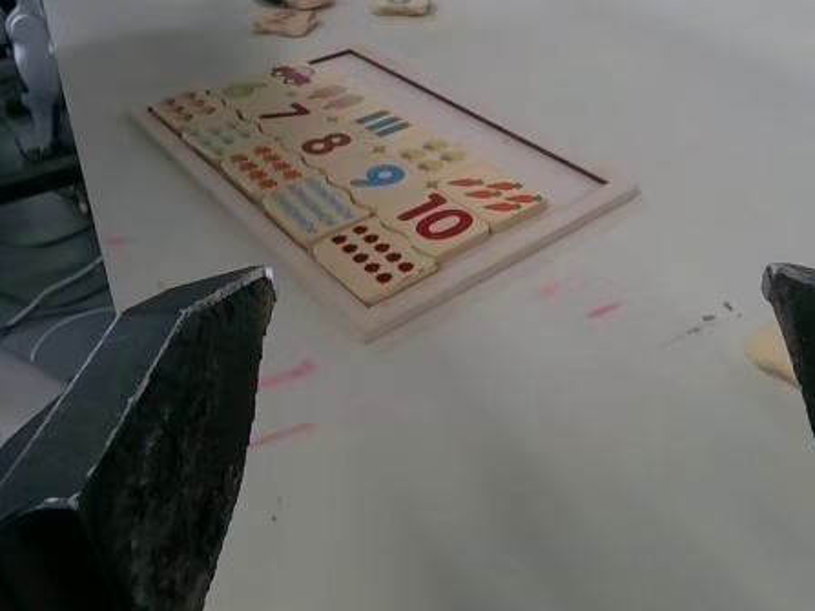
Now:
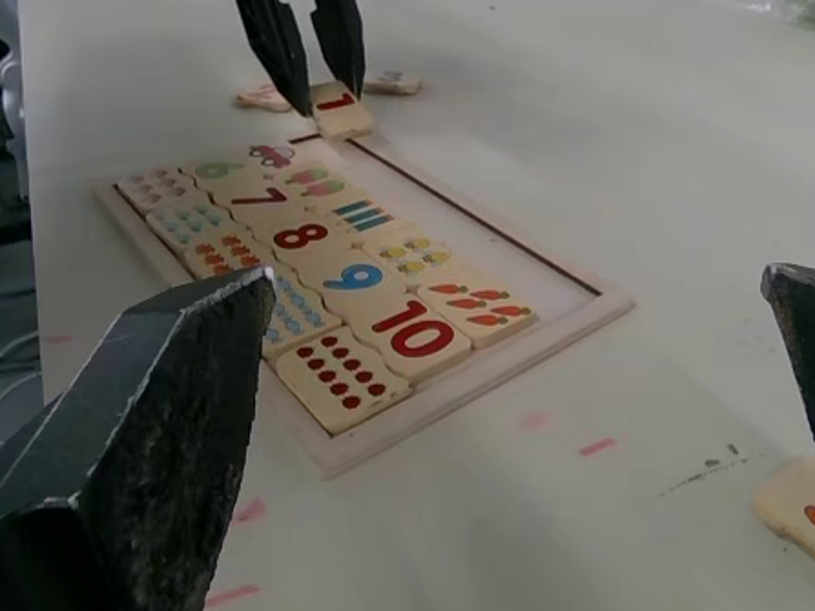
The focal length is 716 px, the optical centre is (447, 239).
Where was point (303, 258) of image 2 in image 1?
[330, 161]
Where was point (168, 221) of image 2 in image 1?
[202, 136]
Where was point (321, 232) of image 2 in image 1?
[345, 139]
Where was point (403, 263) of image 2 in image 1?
[423, 162]
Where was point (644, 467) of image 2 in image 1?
[648, 323]
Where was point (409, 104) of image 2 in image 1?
[420, 24]
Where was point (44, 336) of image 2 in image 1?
[104, 241]
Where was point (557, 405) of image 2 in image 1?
[568, 276]
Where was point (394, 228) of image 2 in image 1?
[413, 133]
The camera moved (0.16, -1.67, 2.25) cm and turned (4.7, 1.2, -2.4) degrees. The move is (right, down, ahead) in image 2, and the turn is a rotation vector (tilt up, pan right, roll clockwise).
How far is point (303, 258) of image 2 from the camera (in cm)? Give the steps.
In image 1: (330, 161)
Lens distortion: small
Without the rotation = (330, 161) rotated by (-4.7, -1.2, 2.4) degrees = (317, 215)
Disparity in y = 215 - 258 = -43 px
Pixels from centre = 215 - 239 = -24 px
Depth = (focal length × move down - pixels from centre × move ahead) / disparity = (716 × (-1.67) - (-24) × 2.25) / (-43) = (-1195.72 - (-54)) / (-43) = -1141.72 / (-43) = 26.6 cm
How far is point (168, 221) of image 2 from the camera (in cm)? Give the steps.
In image 1: (202, 136)
Lens distortion: small
Without the rotation = (202, 136) rotated by (-4.7, -1.2, 2.4) degrees = (191, 184)
Disparity in y = 184 - 221 = -37 px
Pixels from centre = 184 - 239 = -55 px
Depth = (focal length × move down - pixels from centre × move ahead) / disparity = (716 × (-1.67) - (-55) × 2.25) / (-37) = (-1195.72 - (-123.75)) / (-37) = -1071.97 / (-37) = 29.0 cm
